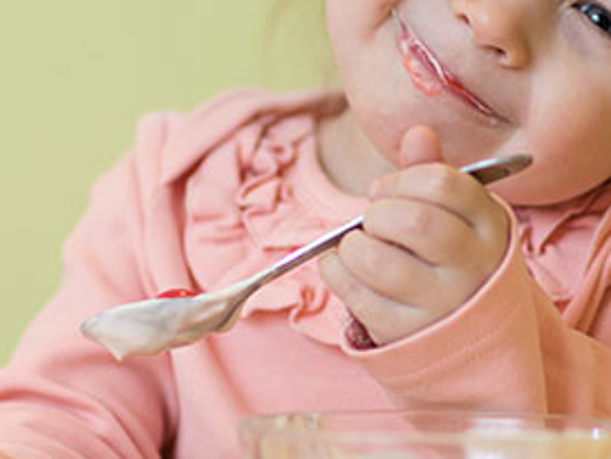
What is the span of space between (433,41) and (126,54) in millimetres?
282

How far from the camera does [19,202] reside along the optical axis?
1.19 metres

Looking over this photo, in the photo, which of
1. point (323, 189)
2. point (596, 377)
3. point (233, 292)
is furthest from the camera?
point (323, 189)

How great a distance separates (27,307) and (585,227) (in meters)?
0.35

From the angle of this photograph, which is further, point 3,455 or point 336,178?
point 336,178

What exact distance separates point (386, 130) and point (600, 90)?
12 centimetres

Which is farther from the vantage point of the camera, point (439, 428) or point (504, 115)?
point (504, 115)

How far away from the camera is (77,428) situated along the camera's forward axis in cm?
95

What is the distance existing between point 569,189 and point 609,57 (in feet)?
0.27

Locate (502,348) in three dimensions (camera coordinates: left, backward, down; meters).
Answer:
(-0.08, -0.79, 0.05)

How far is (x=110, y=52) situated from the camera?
3.90ft

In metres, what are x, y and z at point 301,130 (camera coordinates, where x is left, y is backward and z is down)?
(0.00, -1.12, -0.06)

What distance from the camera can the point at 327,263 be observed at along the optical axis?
2.59 feet

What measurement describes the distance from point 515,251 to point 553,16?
20 centimetres

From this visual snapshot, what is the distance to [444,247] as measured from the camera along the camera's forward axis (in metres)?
0.77

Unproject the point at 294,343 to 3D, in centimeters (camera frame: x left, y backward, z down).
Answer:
(1, -102, 6)

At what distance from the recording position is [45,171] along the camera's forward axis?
119cm

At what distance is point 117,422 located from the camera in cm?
99

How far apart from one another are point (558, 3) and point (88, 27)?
13.8 inches

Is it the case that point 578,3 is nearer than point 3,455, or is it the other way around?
point 3,455

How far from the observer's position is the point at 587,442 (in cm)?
63

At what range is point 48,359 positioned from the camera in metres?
0.98

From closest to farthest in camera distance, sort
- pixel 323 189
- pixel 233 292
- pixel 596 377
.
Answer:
pixel 233 292, pixel 596 377, pixel 323 189
